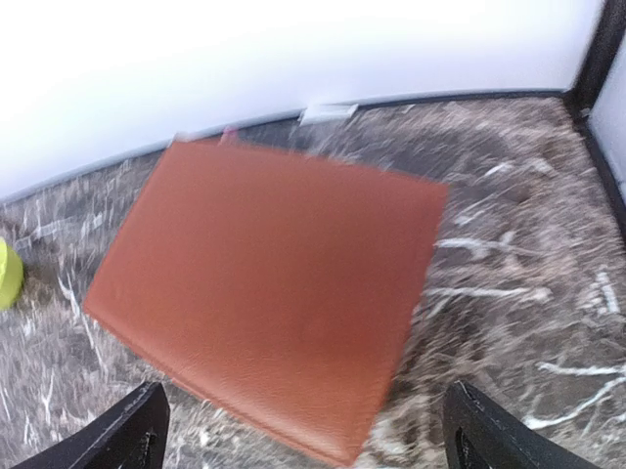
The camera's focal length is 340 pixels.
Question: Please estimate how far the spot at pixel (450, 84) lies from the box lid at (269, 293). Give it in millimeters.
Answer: 320 millimeters.

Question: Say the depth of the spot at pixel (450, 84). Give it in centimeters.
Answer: 33.9 centimeters.

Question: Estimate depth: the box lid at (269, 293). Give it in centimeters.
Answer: 19.0 centimeters.

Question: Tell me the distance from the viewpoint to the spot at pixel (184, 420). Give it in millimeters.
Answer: 252 millimeters.

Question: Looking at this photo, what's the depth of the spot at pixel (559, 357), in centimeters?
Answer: 19.7 centimeters.

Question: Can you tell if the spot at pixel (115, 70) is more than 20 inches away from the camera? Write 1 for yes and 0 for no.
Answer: 0

